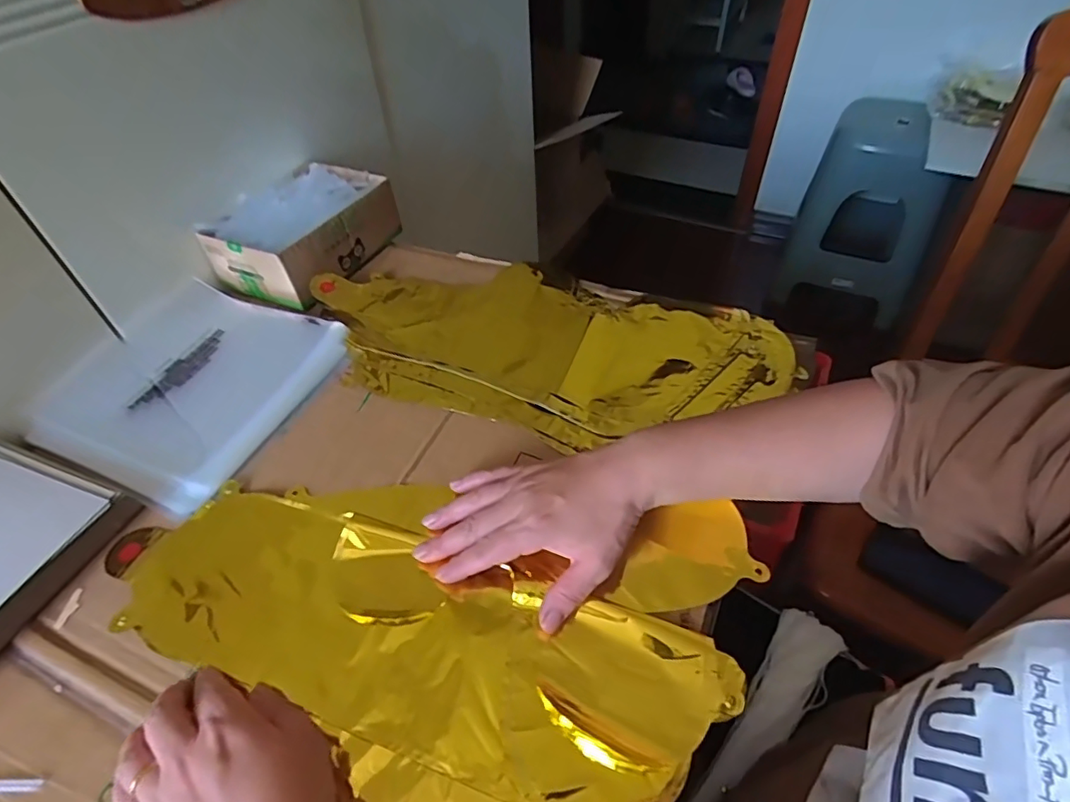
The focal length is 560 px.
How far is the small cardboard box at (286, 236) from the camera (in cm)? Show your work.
Edge pixels: (218, 279), (390, 184)
Actual size ~ 22.3 cm
Size in the image = sqrt((390 - 218)**2 + (279 - 184)**2) = 196 px
Distance = focal length * actual size / size in the image = 560 * 22.3 / 196 = 63.7 cm
